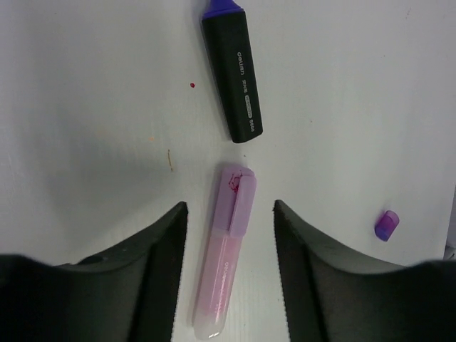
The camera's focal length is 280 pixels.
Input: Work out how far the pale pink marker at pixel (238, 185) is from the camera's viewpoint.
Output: Somewhere near 17.6cm.
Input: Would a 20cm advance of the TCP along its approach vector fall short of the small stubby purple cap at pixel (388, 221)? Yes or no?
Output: no
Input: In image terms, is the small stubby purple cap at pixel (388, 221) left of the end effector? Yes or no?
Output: no
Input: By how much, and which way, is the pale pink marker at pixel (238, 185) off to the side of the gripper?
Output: Roughly 0.6cm to the right for the pale pink marker at pixel (238, 185).
